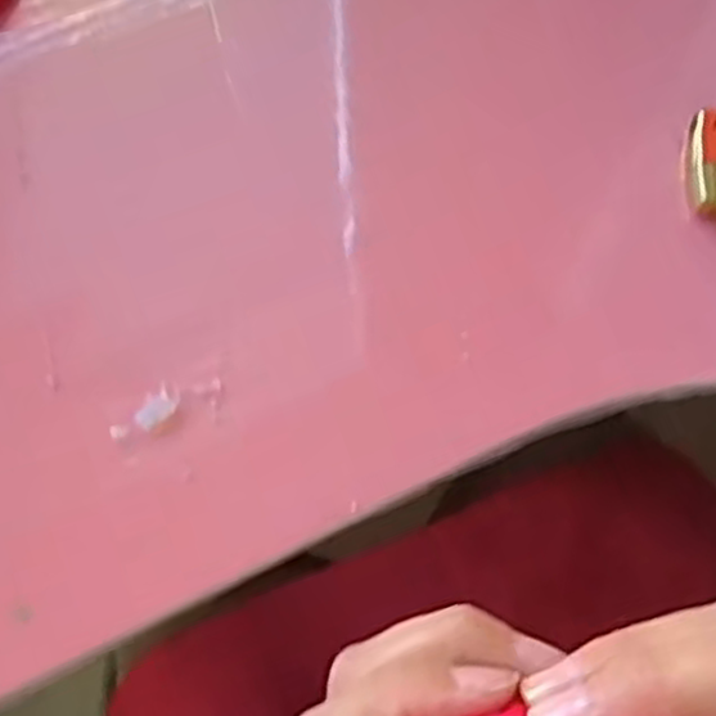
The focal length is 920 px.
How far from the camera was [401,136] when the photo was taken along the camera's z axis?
37.58 inches

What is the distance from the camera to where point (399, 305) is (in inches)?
40.59

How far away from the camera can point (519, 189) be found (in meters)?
0.957

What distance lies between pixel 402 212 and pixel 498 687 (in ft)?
2.730

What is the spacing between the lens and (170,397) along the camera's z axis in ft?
1.012

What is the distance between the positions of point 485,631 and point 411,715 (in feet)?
0.087

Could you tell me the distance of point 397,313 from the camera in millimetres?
1038

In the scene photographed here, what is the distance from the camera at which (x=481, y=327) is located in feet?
3.311

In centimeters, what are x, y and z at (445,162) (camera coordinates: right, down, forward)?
(9.3, -20.8, 96.9)

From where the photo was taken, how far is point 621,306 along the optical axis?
38.42 inches

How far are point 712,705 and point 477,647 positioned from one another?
0.051 metres

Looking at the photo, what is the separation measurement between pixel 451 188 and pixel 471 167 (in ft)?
0.102

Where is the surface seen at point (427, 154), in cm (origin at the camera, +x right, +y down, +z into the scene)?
(7.3, -21.4, 96.2)

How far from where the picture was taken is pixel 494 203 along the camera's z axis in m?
0.978

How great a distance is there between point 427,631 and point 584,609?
1.040 feet

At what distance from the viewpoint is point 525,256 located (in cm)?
99.5

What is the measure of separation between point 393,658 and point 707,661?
0.064 m

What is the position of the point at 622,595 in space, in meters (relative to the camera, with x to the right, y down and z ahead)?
(0.140, 0.125, 0.485)
